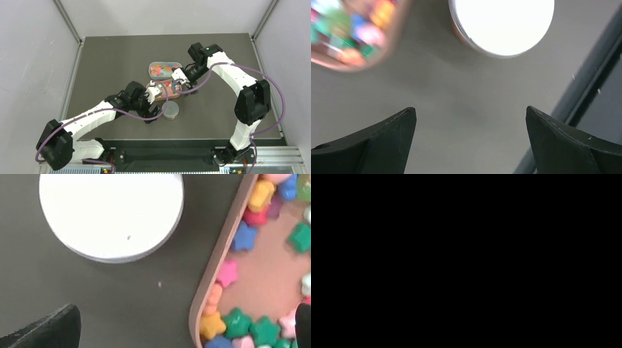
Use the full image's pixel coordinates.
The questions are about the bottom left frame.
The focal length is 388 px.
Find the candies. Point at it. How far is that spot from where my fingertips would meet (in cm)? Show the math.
Where the fingertips would meet: pixel (186, 319), depth ≈ 14.9 cm
Candies: pixel (305, 237), depth ≈ 29.4 cm
Forward = object depth − fingertip depth = 29.4 − 14.9 = 14.5 cm
Right of the fingertips ≈ 8.7 cm
Down from the fingertips ≈ -4.3 cm
Distance = √(forward² + right² + down²) = √(14.5² + 8.7² + (-4.3)²) = 17.4 cm
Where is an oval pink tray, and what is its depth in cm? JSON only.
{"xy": [261, 278], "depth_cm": 30.3}
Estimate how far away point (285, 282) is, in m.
0.307
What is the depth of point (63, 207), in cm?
21.7
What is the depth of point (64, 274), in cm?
28.3
